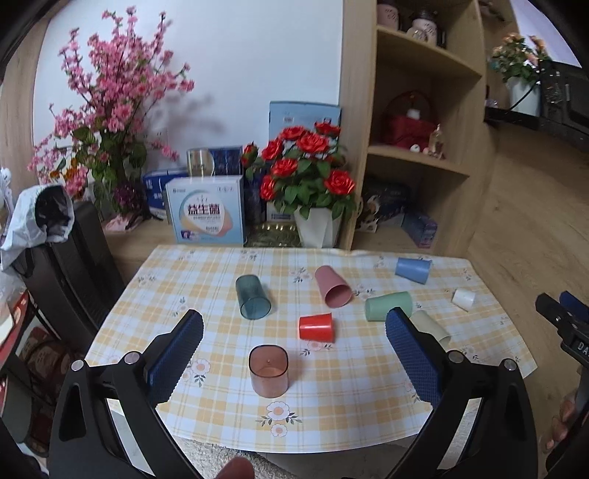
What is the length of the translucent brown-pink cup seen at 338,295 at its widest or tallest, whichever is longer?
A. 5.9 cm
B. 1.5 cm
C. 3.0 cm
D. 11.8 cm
D
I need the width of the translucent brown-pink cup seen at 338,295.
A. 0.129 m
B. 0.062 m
B
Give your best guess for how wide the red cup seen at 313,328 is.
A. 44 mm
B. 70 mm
B
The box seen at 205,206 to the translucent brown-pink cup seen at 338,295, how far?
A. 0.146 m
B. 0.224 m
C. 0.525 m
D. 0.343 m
C
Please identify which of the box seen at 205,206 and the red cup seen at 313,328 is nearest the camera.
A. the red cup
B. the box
A
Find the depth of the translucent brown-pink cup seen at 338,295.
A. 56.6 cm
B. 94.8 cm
A
